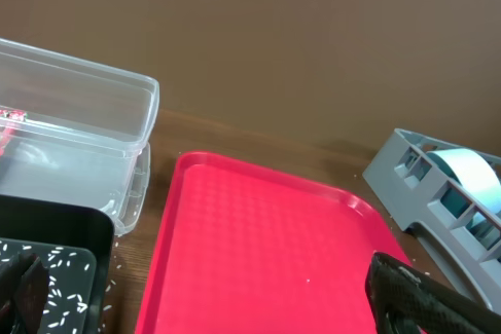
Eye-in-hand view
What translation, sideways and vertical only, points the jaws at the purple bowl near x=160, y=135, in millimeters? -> I don't see the purple bowl anywhere in the frame.
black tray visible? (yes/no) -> yes
